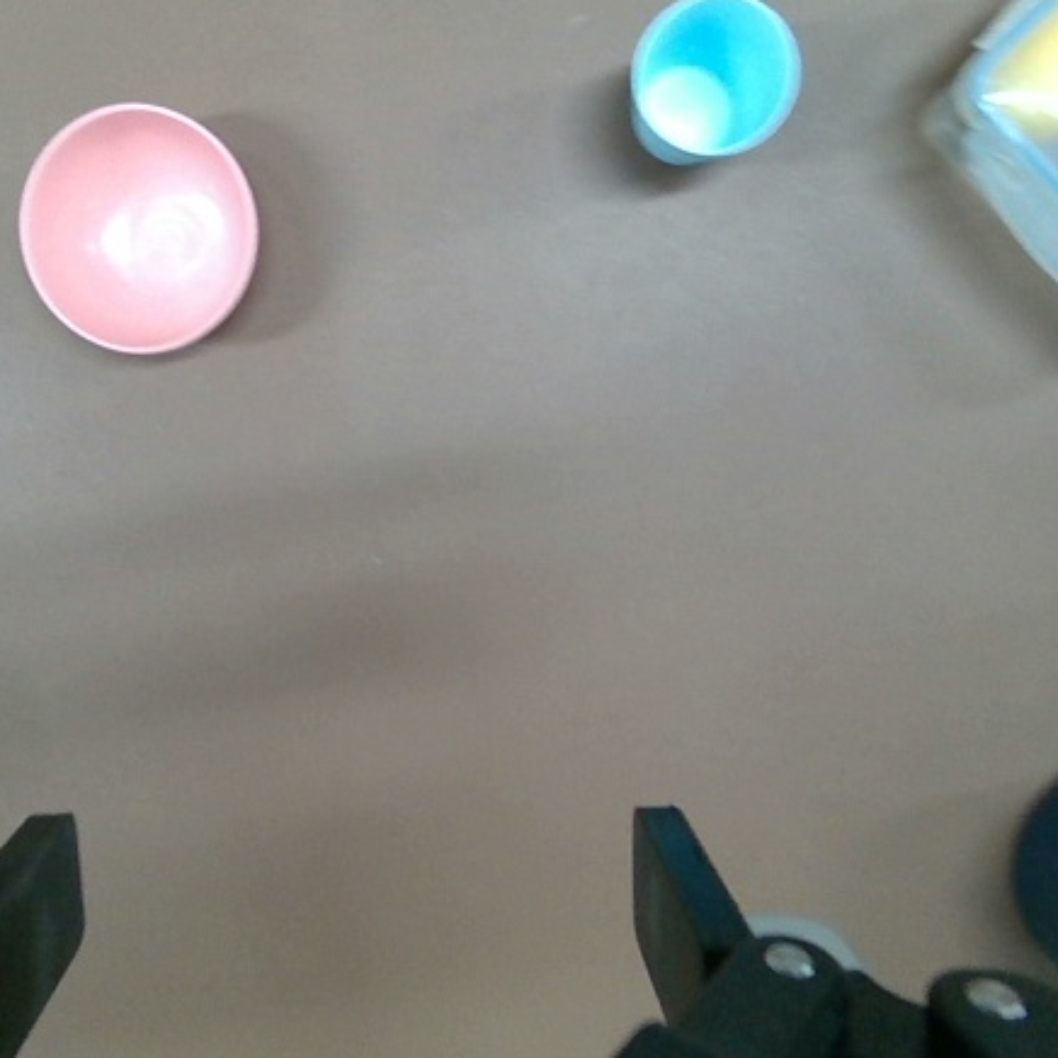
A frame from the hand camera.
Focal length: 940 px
Query: Which way should the gripper drift, left or right, to steer clear of the pink bowl at (139, 231)?
Result: Right.
Query: Suppose the right side of the image were blacked out. Would the pink bowl at (139, 231) be hidden?
Result: No.
